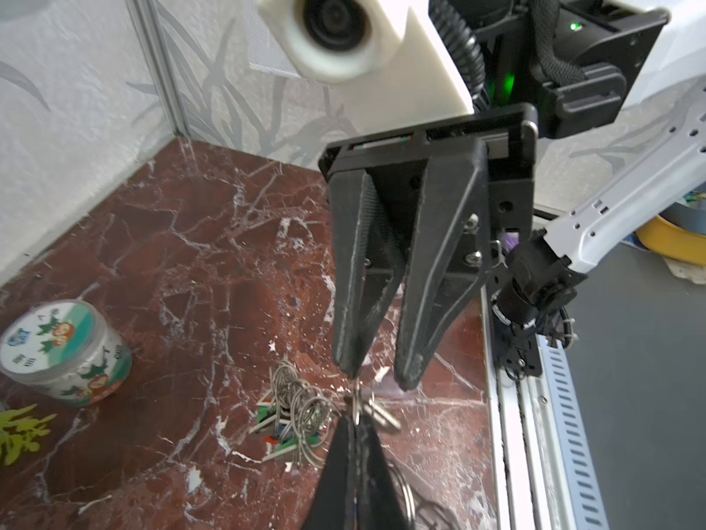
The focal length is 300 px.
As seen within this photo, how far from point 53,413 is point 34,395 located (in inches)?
1.39

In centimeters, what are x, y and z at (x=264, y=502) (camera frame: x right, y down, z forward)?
(-9.3, 23.6, 31.8)

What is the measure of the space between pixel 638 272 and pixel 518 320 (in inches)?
14.21

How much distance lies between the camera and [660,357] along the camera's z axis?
19.00 inches

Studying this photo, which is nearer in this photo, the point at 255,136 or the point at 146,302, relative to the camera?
the point at 146,302

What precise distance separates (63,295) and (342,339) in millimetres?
519

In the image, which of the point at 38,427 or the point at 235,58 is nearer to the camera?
the point at 38,427

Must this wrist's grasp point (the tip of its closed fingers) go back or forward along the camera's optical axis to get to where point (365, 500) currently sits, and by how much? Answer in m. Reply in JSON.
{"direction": "back", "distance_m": 0.032}

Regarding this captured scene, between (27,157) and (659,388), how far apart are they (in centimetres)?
102.9

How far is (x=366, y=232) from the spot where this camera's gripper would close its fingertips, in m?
0.072

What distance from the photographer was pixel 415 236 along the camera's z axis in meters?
0.112

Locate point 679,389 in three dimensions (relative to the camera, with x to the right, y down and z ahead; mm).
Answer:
(503, 179, 452)

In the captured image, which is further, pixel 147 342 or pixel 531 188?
pixel 147 342

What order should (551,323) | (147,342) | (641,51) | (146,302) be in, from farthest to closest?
(551,323) > (146,302) > (147,342) > (641,51)

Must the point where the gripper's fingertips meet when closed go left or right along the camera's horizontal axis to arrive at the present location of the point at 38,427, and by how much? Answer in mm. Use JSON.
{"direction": "left", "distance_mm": 279}

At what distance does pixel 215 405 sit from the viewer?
36.9 cm

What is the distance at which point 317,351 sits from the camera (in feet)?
1.395

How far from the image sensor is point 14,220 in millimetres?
464

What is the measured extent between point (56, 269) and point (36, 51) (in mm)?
306

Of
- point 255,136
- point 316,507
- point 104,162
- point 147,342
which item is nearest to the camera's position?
point 316,507

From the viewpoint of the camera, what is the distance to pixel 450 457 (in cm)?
36.4

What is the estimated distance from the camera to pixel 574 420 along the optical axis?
405 mm

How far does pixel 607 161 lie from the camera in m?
0.601

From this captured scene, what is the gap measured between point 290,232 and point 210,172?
0.777ft

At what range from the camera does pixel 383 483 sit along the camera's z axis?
6.6cm

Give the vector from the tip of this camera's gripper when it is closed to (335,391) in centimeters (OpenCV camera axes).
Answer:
(-2.4, 10.6, 30.0)

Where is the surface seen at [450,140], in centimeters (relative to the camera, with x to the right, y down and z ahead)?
(4.0, -4.8, 12.1)
